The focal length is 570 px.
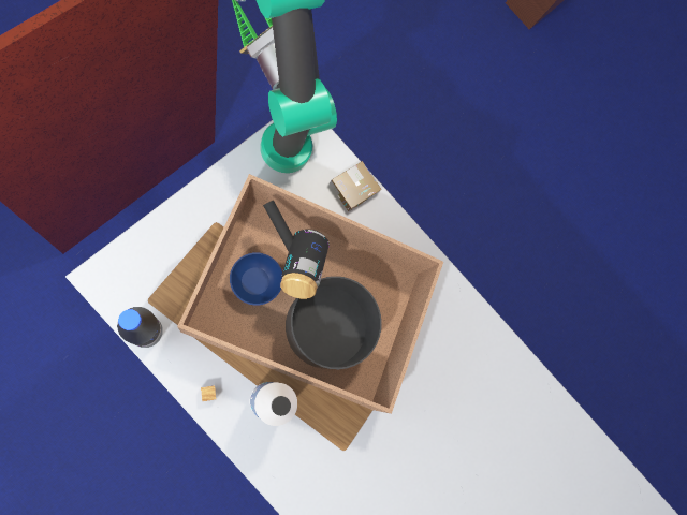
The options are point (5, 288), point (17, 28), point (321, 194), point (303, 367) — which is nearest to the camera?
point (17, 28)

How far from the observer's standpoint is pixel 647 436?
2.13 meters

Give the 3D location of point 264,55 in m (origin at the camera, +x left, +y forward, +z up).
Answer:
(0.147, 1.057, 0.377)

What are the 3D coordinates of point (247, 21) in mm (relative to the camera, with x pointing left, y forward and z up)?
(185, 1092, 454)

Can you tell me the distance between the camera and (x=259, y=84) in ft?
6.76

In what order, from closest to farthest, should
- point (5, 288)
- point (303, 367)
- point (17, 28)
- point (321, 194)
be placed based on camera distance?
point (17, 28), point (303, 367), point (321, 194), point (5, 288)

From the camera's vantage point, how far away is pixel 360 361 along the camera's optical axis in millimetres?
1029

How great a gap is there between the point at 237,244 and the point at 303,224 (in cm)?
13.8

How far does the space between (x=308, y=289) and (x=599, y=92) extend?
1.97 meters

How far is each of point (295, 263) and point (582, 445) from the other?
0.74 meters

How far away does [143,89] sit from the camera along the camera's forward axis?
1.31 m

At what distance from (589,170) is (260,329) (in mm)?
1758

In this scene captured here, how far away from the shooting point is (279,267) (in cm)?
109.3

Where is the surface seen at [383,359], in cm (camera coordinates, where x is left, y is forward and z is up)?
(-8.1, 113.7, -20.6)

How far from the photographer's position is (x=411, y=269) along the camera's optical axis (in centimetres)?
118.0

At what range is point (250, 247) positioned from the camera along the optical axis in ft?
3.68

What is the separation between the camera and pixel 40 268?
1768 mm

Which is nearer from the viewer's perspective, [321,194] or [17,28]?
[17,28]

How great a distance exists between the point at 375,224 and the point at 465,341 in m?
0.31

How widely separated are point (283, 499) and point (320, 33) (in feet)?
5.61

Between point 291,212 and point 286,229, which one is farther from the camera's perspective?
point 291,212

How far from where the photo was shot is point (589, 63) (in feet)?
7.95

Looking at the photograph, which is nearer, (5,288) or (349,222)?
(349,222)
